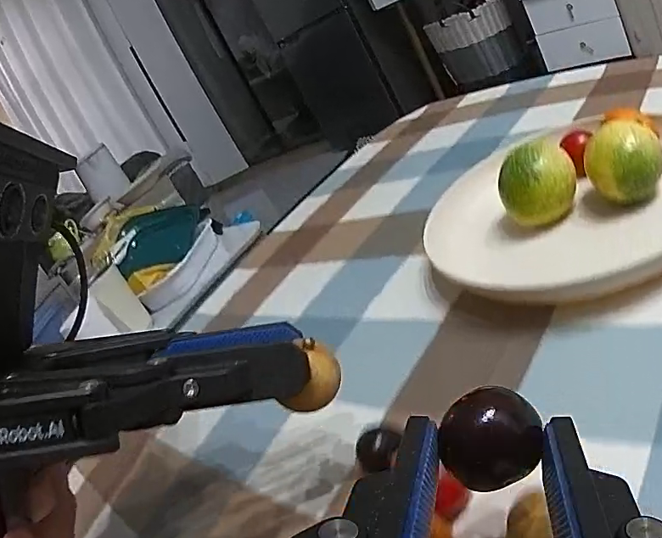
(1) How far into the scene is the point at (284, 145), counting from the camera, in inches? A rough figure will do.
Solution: about 122 inches
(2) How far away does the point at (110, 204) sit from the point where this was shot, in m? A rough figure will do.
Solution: about 1.55 meters
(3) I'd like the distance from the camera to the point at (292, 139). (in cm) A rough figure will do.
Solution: about 302 centimeters
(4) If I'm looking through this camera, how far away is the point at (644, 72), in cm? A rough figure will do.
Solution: about 44 centimeters
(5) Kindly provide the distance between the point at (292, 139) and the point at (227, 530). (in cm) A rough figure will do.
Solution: about 292 centimeters
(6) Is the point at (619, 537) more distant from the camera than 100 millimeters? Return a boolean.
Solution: false
